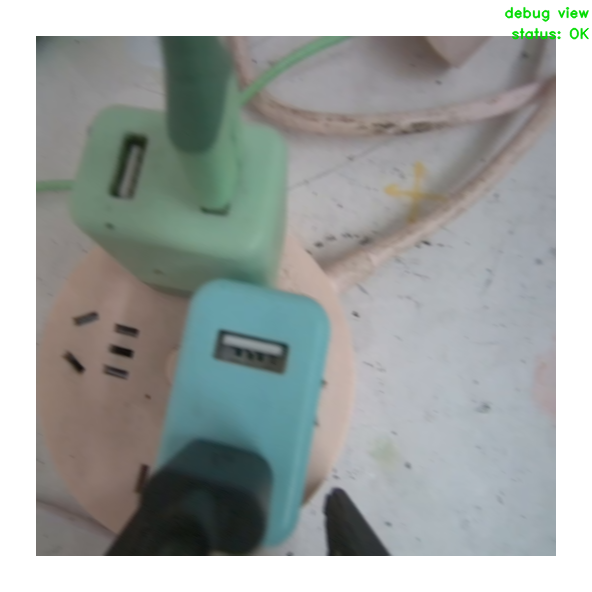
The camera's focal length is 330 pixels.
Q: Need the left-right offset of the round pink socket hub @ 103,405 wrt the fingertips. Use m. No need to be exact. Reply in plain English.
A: The lateral move that lines the hand up with the round pink socket hub @ 103,405 is 0.05 meters to the left.
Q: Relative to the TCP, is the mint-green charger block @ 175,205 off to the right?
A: no
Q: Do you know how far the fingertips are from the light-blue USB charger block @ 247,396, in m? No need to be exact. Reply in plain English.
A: The light-blue USB charger block @ 247,396 sits 0.05 meters from the gripper's fingertips.
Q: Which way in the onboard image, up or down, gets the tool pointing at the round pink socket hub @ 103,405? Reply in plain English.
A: Aiming the end effector at the round pink socket hub @ 103,405 requires, in the camera image, a move up.
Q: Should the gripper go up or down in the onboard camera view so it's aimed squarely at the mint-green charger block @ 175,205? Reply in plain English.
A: In image space, the end effector points at the mint-green charger block @ 175,205 after moving up.
